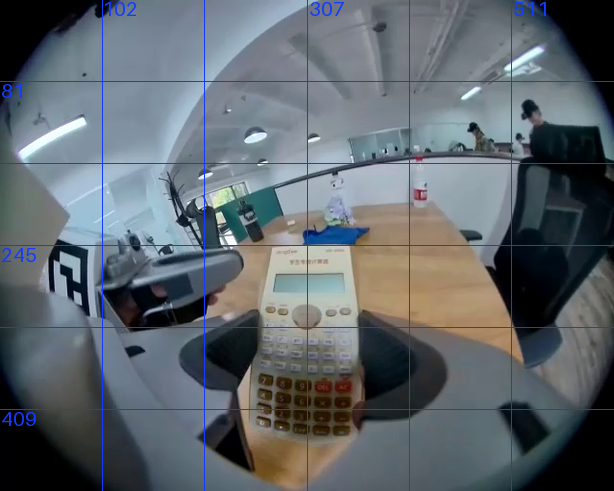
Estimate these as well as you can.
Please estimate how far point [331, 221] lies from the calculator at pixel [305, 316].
Around 55 cm

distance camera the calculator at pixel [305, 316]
Around 9 cm

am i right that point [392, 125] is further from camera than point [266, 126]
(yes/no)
No

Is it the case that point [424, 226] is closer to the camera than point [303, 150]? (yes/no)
Yes

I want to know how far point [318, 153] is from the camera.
Around 509 cm

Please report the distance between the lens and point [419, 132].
Around 328 cm

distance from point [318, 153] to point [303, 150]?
Around 66 cm

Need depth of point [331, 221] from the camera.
Around 61 cm

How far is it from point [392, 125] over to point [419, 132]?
Around 94 cm

